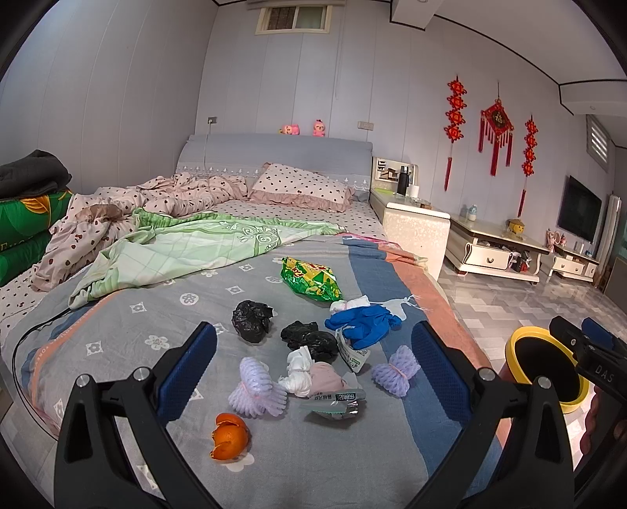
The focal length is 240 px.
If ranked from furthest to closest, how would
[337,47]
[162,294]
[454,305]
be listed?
[337,47] → [454,305] → [162,294]

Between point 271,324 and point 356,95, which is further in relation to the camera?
point 356,95

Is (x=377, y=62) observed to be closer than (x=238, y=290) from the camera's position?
No

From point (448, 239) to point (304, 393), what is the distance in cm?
246.8

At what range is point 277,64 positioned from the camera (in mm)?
2034

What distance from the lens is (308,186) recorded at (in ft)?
5.97

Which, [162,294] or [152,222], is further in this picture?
[152,222]

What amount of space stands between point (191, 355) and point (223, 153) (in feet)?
8.17

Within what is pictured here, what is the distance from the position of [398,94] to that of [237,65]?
185.6 cm

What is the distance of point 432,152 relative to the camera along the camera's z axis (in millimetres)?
2233

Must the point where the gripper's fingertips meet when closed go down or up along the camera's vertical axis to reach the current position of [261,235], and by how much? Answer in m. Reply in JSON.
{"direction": "up", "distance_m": 0.107}

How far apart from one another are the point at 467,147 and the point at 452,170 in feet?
1.17

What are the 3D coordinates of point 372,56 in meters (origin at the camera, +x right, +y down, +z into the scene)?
(0.631, -2.147, 1.899)

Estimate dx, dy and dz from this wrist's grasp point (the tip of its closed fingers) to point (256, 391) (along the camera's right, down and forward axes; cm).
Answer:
(-6.5, 11.9, 10.2)

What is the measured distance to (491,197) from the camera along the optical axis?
2.30 metres

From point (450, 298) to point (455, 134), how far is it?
183.9 cm

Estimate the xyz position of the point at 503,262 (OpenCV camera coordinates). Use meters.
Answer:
(1.907, 0.083, 1.880)

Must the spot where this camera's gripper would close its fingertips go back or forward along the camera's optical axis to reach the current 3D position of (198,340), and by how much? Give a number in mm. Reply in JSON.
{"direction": "back", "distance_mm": 42}

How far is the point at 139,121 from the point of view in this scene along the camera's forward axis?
1.44 meters

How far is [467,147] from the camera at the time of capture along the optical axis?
2137 millimetres

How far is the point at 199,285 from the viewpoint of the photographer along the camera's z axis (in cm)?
56.4

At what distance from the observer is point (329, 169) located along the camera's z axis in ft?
6.88

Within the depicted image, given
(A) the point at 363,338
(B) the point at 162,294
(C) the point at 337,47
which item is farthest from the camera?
(C) the point at 337,47

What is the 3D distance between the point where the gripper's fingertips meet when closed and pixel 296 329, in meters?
0.32

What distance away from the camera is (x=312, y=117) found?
7.380 ft

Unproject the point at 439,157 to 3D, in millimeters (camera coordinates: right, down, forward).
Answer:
(1376, -1064, 2239)

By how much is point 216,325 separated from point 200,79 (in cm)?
302.9
